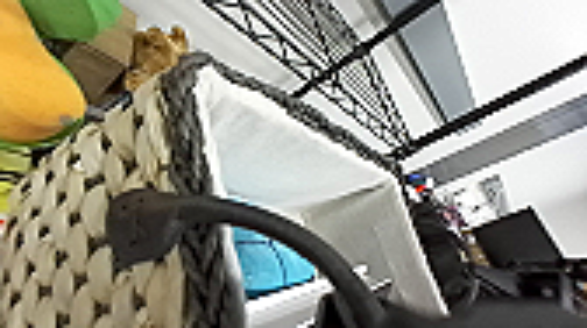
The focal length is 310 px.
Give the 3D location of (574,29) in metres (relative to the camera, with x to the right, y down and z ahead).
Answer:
(0.814, -0.409, 0.886)

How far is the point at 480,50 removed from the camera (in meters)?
0.890

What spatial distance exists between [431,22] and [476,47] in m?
0.210

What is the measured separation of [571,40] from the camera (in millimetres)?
923

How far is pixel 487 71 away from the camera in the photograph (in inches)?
38.60

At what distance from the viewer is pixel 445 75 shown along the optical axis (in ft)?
3.096

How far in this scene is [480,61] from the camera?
3.047ft

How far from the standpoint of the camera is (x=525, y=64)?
98.5 centimetres

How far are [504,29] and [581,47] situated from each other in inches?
13.29

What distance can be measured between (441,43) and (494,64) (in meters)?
0.256

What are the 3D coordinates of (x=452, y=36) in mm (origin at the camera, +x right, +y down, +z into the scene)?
(429, -359, 819)

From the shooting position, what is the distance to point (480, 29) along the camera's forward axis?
82.2 centimetres

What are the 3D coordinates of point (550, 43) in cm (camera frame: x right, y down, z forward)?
(77.3, -38.4, 92.0)

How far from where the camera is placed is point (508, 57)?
93.9 centimetres

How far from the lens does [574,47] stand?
3.120 ft
